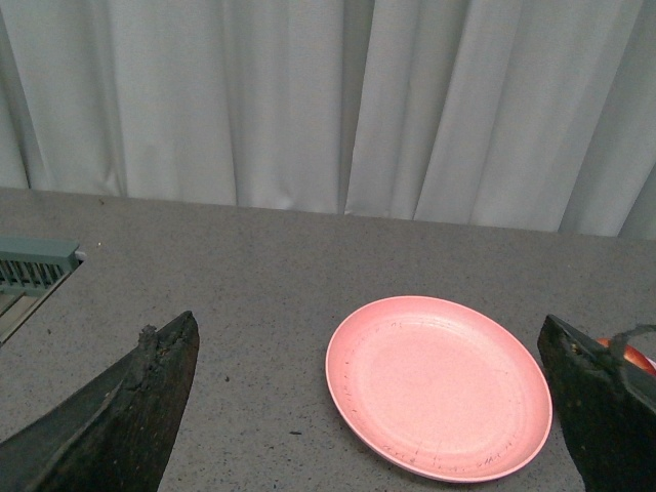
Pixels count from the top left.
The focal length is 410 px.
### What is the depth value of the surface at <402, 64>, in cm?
60.4 centimetres

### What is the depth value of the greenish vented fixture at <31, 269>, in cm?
62.1 centimetres

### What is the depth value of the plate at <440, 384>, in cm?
42.9 centimetres

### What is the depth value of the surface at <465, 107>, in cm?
62.5 centimetres

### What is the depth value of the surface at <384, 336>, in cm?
47.7 centimetres

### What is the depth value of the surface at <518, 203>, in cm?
71.2 centimetres

